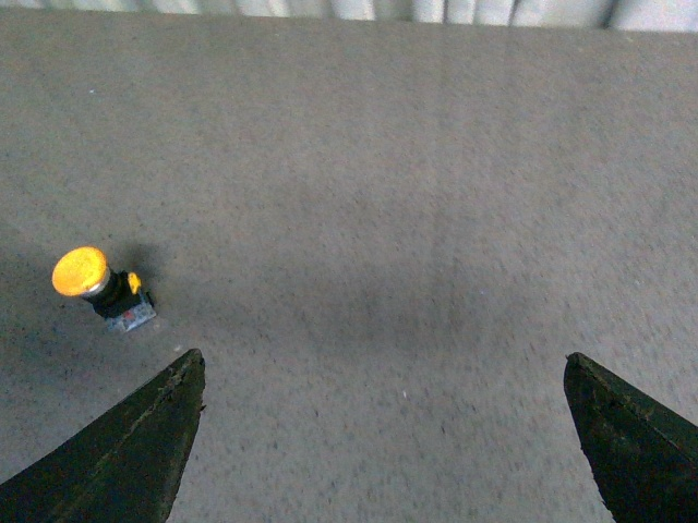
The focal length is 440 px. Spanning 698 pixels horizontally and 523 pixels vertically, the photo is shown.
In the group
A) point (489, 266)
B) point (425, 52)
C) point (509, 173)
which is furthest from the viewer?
point (425, 52)

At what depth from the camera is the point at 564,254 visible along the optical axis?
0.339 metres

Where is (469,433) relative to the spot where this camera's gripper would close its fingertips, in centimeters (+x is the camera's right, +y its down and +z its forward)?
(7.0, 8.6, 18.1)

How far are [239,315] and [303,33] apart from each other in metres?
0.391

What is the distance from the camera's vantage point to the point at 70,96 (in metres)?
0.538

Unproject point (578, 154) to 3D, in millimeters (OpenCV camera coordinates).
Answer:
(207, -102, 389)

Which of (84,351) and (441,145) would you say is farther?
(441,145)

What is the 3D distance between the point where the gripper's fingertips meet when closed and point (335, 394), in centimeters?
21.7

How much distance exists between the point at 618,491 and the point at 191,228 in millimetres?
384

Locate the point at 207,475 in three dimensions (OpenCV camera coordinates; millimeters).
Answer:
(-94, 140, 288)

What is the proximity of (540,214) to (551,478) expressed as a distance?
0.665ft

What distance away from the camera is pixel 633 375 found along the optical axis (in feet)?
0.939

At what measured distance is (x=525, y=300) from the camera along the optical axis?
1.062ft

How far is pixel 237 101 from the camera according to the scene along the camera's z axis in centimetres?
49.1

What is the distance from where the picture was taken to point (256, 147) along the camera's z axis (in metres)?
0.447

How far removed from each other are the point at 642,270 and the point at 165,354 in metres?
0.370

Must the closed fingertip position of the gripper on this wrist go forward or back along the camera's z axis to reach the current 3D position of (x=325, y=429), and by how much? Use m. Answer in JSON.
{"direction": "forward", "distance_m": 0.194}

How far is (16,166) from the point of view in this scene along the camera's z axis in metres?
0.479

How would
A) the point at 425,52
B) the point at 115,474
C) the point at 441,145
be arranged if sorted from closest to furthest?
the point at 115,474 → the point at 441,145 → the point at 425,52

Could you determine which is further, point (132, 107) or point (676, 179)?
point (132, 107)

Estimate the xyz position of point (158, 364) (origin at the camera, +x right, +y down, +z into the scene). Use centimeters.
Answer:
(-14.8, 7.6, 33.5)

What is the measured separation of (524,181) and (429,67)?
18.9 cm

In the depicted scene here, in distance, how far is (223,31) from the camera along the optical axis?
1.889 feet

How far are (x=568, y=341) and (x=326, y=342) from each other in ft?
0.567

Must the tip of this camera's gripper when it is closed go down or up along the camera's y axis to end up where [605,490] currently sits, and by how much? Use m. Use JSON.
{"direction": "down", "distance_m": 0.023}

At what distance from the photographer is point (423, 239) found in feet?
1.192

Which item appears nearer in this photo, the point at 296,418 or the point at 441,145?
the point at 296,418
